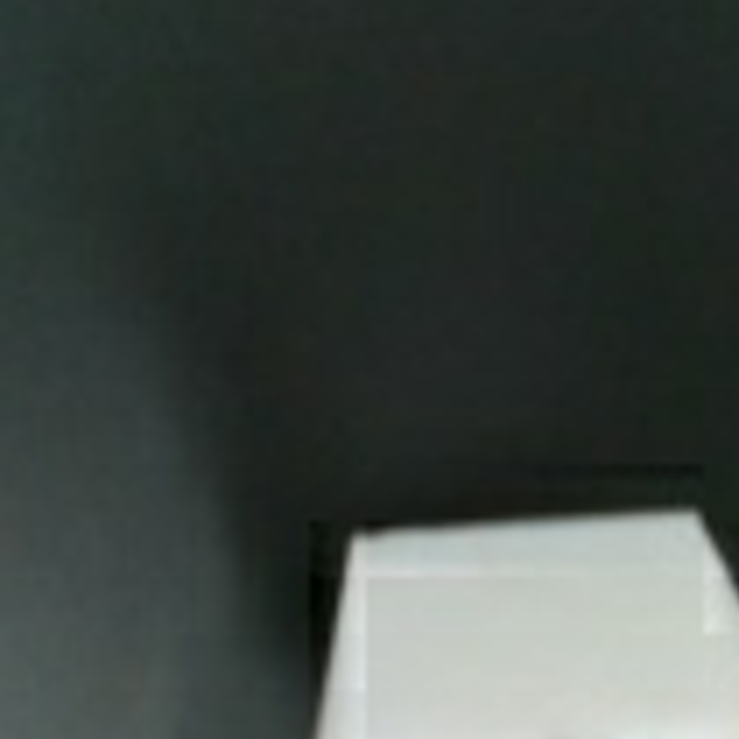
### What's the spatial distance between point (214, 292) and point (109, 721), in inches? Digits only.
1.0

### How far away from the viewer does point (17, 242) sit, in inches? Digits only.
4.0

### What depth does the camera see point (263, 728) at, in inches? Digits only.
4.4

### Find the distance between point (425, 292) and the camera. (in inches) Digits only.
4.2

